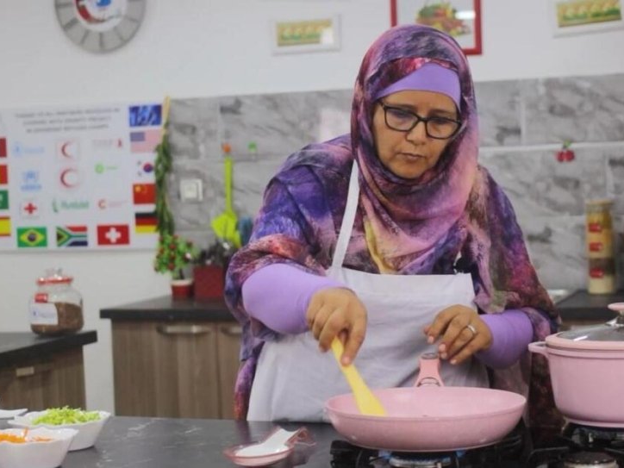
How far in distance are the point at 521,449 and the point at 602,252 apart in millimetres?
2438

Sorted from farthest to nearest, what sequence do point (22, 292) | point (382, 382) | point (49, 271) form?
point (22, 292) → point (49, 271) → point (382, 382)

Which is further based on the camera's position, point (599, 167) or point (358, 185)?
point (599, 167)

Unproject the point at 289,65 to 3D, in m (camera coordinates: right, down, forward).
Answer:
(-0.09, -0.67, 4.45)

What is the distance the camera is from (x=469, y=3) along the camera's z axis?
4184mm

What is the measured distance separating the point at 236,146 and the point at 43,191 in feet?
2.99

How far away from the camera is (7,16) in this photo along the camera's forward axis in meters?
4.81

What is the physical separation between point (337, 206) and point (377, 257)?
0.12 m

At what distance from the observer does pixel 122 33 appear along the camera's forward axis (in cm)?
462

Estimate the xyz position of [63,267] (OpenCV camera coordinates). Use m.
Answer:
(-1.07, 0.14, 4.79)

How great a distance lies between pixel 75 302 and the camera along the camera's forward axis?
3734mm

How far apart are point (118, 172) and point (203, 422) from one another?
2.79 meters

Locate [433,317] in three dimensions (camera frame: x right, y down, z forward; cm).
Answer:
(21, 15, 198)

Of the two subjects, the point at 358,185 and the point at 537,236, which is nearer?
the point at 358,185

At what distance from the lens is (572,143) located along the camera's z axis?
4.13 metres

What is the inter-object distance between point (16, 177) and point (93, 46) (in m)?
0.68

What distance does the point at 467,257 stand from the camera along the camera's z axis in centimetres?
204

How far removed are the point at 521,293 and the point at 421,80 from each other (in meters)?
0.43

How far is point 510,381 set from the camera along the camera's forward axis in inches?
79.3

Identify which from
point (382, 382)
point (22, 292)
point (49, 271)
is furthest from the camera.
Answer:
point (22, 292)

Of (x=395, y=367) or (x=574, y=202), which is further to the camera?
(x=574, y=202)

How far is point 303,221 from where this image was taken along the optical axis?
78.6 inches

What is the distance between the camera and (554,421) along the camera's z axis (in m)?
2.05
